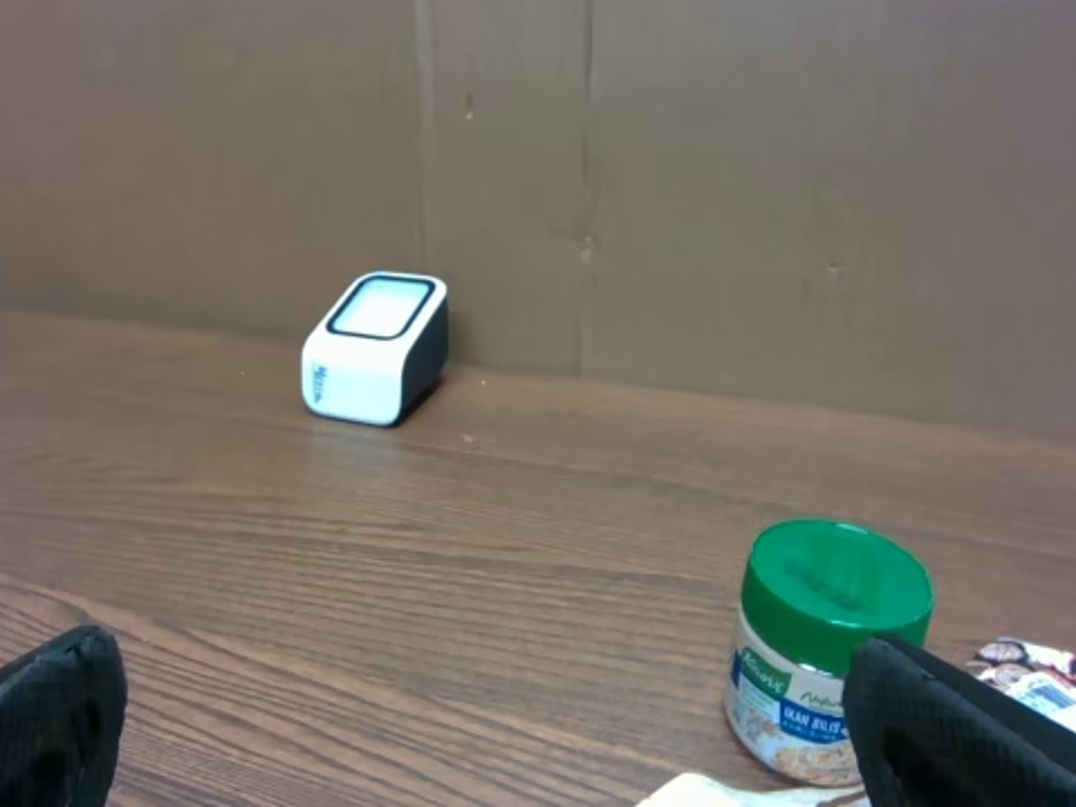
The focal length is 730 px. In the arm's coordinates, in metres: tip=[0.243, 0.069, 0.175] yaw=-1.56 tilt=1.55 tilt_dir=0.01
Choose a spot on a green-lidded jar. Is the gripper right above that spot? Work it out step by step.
Green-lidded jar: pixel (828, 651)
Where the gripper would land: below the picture
Gap right in the picture ≈ 0.109 m
Gap up in the picture ≈ 0.117 m
Picture right, in the arm's axes = (cos(yaw), sin(yaw)) = (cos(-1.56), sin(-1.56)) = (0.011, -1.000)
Picture up, in the arm's axes = (-sin(yaw), cos(yaw)) = (1.000, 0.011)
Move = gap right × picture right + gap up × picture up = 0.109 × (0.011, -1.000) + 0.117 × (1.000, 0.011) = (0.118, -0.108) m
Goal = tip + move = (0.243, 0.069) + (0.118, -0.108) = (0.361, -0.039) m
Length of the move = √(0.118² + (-0.108)²) = 0.160 m
Lined up (within 0.02 m)? 0.160 ≥ 0.02, so no
